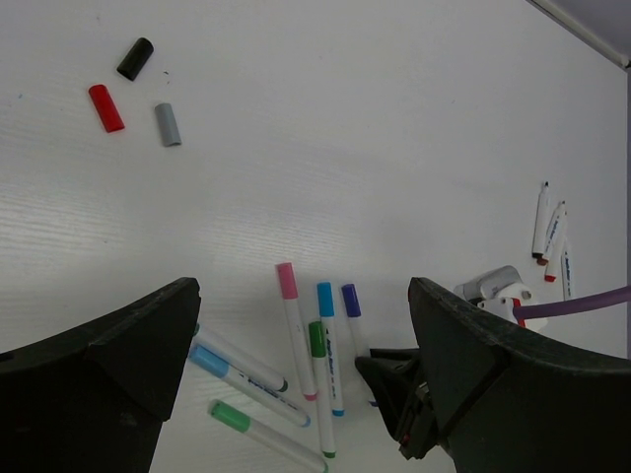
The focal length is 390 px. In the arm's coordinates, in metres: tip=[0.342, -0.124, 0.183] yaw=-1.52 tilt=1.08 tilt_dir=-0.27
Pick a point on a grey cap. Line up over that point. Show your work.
Grey cap: pixel (168, 125)
Spot straight below the gripper: (199, 283)
Offset right in the image ≈ -0.028 m
Offset up in the image ≈ 0.116 m
Image right, in the arm's axes = (cos(yaw), sin(yaw)) = (cos(-1.52), sin(-1.52)) = (0.051, -0.999)
Image up, in the arm's axes = (-sin(yaw), cos(yaw)) = (0.999, 0.051)
Move = offset right × image right + offset up × image up = -0.028 × (0.051, -0.999) + 0.116 × (0.999, 0.051) = (0.114, 0.034) m
Target = tip + move = (0.342, -0.124) + (0.114, 0.034) = (0.456, -0.090) m
Length of the move = √(0.114² + 0.034²) = 0.119 m
Lined up before the move (within 0.02 m)? 0.119 ≥ 0.02, so no
